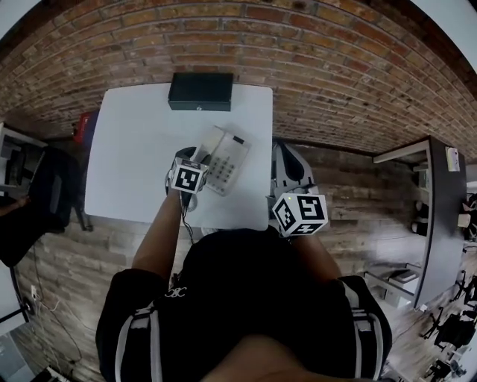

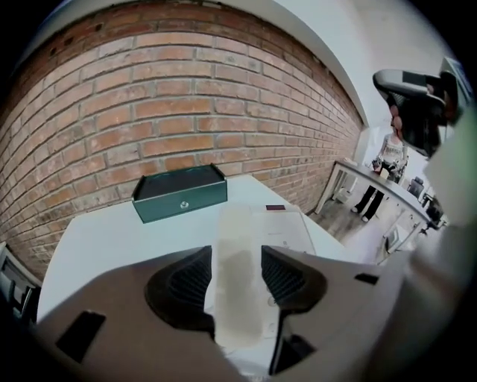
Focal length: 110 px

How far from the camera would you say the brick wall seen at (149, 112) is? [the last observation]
0.232 m
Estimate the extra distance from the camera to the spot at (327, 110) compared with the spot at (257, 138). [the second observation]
0.139 m
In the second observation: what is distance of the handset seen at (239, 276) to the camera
0.157 m
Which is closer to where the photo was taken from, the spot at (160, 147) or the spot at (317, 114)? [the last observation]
the spot at (160, 147)
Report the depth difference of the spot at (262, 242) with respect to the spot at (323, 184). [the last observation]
-0.959 m
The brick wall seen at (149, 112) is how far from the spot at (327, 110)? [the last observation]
1.036 m
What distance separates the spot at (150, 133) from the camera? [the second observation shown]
0.262 m
